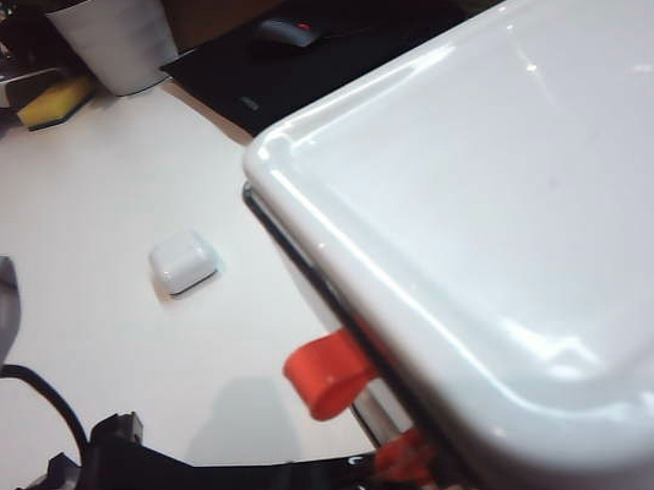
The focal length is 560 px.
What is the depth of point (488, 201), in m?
0.106
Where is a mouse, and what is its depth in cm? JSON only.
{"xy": [299, 33], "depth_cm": 65.5}
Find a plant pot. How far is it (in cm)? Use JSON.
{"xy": [118, 30], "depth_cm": 79.0}
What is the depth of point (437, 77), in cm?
15.4
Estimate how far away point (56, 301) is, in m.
0.449
